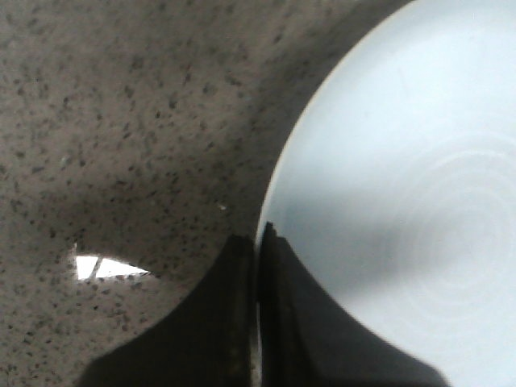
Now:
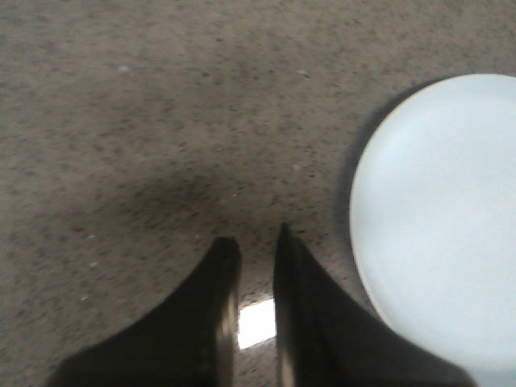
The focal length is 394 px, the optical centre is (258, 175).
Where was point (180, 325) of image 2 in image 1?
on the gripper
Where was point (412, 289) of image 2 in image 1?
out of view
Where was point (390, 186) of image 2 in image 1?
out of view
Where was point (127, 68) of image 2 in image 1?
out of view
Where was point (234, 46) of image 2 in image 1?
out of view
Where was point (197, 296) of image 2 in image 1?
on the gripper
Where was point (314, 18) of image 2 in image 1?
out of view
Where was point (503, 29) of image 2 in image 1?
out of view
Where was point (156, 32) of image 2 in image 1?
out of view
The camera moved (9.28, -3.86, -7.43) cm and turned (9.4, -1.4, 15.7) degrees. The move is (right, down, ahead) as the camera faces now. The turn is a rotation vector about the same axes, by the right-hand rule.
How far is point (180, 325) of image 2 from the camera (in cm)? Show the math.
Match in image 1: it moves with the camera, so can't triangulate
Estimated depth: about 7.2 cm
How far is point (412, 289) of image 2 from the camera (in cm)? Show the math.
Match in image 1: out of view, so can't triangulate
Estimated depth: about 23.7 cm
